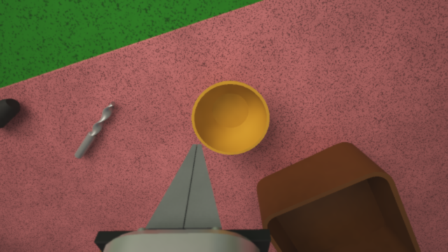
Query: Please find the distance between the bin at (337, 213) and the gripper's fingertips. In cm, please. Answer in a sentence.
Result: The straight-line distance between the gripper tips and the bin is 26.8 cm.
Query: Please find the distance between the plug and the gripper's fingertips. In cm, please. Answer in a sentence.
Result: The straight-line distance between the gripper tips and the plug is 26.2 cm.
